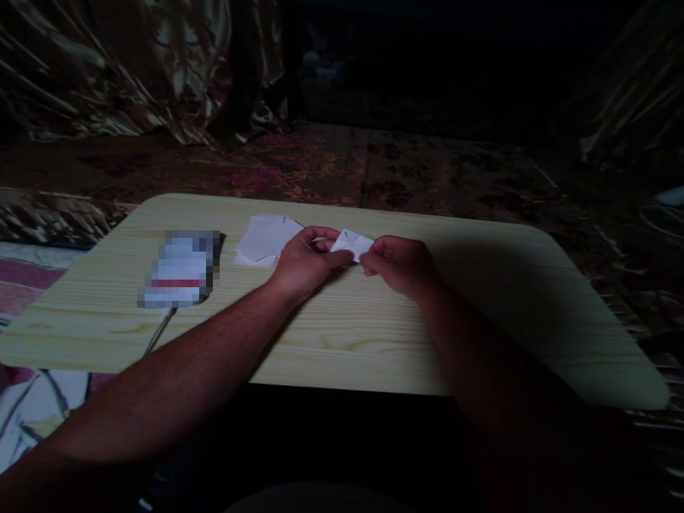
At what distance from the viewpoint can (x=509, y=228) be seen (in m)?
0.493

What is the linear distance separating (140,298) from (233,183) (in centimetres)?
65.5

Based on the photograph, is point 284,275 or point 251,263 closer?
point 284,275

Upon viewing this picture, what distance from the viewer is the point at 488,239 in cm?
43.8

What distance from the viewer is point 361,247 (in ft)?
1.015

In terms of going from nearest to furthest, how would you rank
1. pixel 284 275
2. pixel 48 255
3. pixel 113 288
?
pixel 284 275 < pixel 113 288 < pixel 48 255

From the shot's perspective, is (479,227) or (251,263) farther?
(479,227)

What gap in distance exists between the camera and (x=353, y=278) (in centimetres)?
36.0

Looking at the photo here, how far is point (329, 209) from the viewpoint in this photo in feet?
1.545

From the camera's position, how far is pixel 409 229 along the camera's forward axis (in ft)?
1.419

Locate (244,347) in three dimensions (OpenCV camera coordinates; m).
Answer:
(-0.097, 0.120, 0.233)

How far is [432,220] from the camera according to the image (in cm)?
47.7

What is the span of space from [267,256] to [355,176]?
70.1 cm

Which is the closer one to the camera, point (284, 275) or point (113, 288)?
point (284, 275)

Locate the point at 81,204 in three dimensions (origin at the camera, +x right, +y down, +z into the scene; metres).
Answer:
(-0.789, -0.211, 0.703)

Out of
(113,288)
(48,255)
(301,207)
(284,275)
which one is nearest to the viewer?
(284,275)

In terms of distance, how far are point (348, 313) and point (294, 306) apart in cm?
7.9

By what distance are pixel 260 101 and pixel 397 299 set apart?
3.792ft

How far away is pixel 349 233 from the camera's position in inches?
12.02

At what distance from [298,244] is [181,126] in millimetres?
1037

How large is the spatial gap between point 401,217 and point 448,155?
919 millimetres

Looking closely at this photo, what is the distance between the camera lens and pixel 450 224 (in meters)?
0.473

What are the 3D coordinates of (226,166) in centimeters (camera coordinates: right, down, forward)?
(-42.7, -44.0, 87.5)
